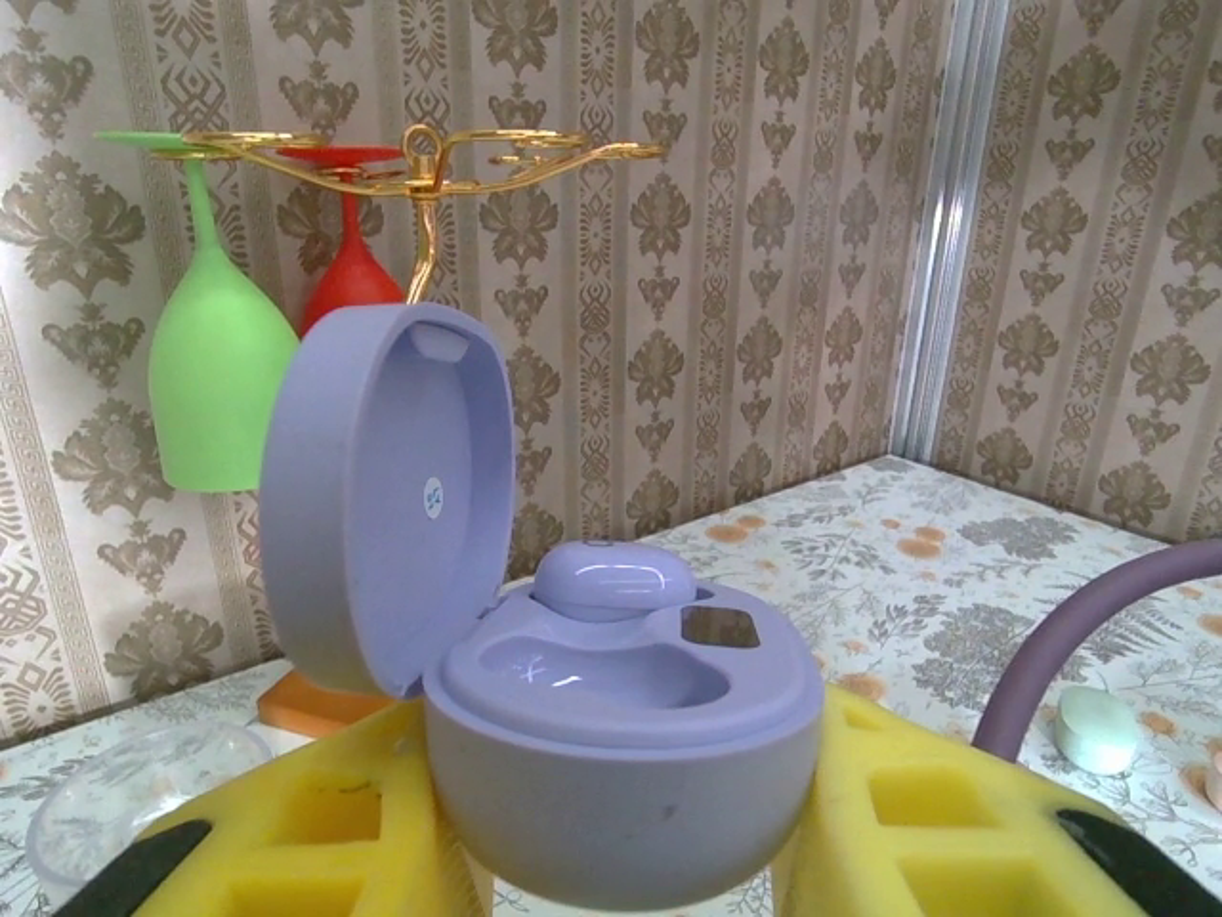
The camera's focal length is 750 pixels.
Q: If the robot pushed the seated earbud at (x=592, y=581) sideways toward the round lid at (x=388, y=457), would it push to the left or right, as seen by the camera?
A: left
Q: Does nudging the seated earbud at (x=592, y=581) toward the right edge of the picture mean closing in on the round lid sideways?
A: no
